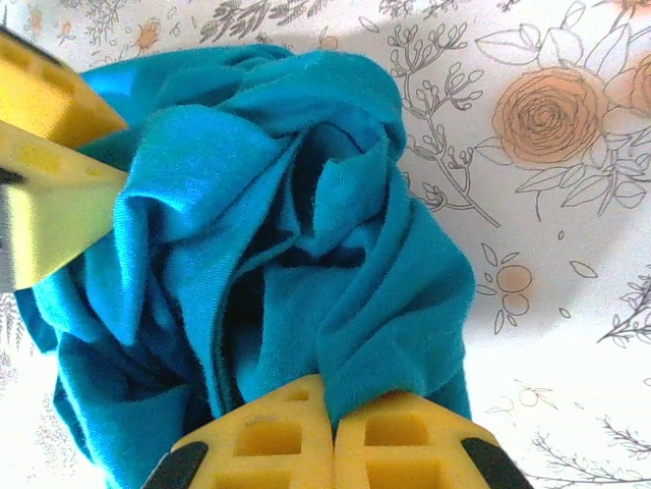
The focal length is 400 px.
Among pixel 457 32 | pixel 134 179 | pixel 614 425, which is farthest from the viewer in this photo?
pixel 457 32

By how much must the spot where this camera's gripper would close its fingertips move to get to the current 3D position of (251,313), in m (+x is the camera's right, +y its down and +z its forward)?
(-0.022, -0.017, 0.014)

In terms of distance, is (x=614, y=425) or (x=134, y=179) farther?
(x=614, y=425)

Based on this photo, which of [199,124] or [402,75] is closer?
[199,124]

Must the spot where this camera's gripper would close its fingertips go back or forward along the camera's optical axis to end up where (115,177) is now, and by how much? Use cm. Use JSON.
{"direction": "forward", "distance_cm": 2.4}

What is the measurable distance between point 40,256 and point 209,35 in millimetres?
181

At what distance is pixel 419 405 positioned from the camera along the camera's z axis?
0.241ft

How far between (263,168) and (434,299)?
5.3cm

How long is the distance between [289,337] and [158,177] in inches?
1.93

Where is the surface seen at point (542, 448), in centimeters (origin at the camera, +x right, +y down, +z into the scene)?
(8.2, 7.8, 15.0)

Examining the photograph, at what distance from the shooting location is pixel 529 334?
0.15 metres

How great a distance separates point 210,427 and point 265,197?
5.3 cm

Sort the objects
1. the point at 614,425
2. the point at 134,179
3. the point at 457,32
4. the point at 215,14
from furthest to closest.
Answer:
1. the point at 215,14
2. the point at 457,32
3. the point at 614,425
4. the point at 134,179

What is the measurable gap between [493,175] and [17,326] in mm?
349

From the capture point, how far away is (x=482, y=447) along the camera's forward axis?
0.06m

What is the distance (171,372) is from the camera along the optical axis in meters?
0.12

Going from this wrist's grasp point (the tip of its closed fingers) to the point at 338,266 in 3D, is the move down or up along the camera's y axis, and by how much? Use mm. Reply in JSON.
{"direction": "up", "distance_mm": 30}

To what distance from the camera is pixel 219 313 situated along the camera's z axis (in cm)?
9.7

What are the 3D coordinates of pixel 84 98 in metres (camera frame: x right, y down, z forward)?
(-0.084, -0.050, 0.136)

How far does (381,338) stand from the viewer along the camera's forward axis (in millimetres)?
81

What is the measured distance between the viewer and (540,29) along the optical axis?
15.7 cm

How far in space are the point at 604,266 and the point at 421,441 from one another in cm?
11.7

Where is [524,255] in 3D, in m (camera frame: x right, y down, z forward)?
(0.077, 0.004, 0.156)

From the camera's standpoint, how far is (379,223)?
0.10m

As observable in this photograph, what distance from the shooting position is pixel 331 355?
0.08m

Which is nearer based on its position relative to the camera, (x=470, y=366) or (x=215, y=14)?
(x=470, y=366)

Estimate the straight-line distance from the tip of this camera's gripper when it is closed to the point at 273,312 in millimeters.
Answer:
24
